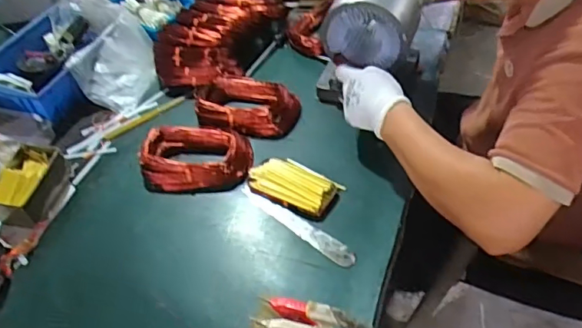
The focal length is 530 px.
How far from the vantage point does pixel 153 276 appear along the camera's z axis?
2.660 ft

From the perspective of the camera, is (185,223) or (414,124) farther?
(185,223)

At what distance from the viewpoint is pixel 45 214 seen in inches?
35.27

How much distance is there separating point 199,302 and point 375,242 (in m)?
0.27

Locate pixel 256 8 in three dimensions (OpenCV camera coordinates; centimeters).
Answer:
(-7.9, -35.9, 122.0)

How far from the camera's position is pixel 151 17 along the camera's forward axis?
123.2cm

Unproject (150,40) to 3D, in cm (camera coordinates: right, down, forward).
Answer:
(-31.7, -28.0, 119.3)

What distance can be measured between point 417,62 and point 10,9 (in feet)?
3.50

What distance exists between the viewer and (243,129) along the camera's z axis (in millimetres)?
986

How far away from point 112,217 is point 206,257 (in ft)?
0.63

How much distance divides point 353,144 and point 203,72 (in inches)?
14.17

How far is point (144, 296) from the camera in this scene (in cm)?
76.8

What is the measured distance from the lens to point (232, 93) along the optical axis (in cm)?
103.7

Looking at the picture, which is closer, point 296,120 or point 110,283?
point 110,283

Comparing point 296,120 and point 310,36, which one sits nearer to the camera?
point 296,120

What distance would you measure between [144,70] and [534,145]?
31.95 inches

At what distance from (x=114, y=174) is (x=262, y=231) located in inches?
12.65

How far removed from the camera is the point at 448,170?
718mm

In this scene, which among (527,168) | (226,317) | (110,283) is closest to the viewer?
(527,168)

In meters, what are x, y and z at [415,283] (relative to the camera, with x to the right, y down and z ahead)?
(0.356, 0.344, 1.513)

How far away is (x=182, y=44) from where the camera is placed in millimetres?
1128

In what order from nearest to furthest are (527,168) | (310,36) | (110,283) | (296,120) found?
(527,168) < (110,283) < (296,120) < (310,36)

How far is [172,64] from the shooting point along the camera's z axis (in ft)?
3.68
